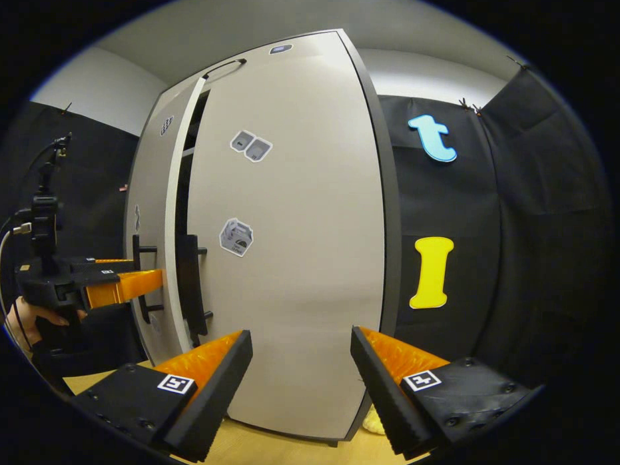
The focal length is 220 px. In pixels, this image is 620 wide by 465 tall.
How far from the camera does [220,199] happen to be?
245 millimetres

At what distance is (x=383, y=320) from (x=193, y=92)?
1.439 ft

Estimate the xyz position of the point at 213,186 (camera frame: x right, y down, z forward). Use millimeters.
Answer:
(-124, -68, 249)

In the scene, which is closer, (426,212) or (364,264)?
(364,264)

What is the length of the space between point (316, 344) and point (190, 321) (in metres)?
0.164

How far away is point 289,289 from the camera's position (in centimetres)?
21.8

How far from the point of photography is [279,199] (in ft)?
0.740

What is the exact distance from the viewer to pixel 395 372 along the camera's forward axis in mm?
75

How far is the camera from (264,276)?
0.741 feet

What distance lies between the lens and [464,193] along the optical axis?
65.2 centimetres

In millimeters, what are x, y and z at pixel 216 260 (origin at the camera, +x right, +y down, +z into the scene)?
(-116, 40, 243)

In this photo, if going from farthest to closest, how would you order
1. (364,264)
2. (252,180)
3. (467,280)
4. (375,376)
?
(467,280) > (252,180) > (364,264) > (375,376)

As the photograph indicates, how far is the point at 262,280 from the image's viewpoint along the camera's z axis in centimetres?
22.6

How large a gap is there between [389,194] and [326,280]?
116 millimetres

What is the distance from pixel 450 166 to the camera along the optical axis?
0.669 m

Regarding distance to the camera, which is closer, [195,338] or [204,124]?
[195,338]

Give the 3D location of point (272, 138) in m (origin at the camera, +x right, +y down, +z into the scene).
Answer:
(-0.044, -0.130, 0.232)

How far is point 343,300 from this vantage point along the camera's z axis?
0.667 ft

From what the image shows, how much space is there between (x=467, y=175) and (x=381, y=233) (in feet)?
2.516

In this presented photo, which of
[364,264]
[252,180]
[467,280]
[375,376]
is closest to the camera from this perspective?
[375,376]

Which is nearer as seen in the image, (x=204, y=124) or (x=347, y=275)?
(x=347, y=275)

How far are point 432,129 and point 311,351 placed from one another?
0.955m

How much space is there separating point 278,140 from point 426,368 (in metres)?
0.273
